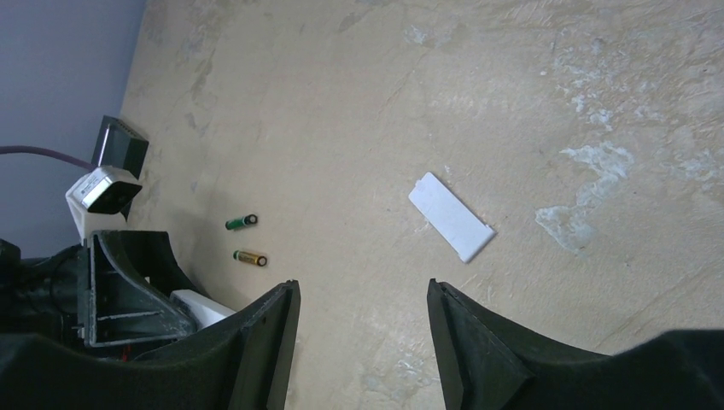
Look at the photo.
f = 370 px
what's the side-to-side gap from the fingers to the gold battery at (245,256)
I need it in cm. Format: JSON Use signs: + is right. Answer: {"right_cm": -11.7}
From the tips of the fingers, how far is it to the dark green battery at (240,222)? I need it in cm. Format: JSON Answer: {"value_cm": 25.7}
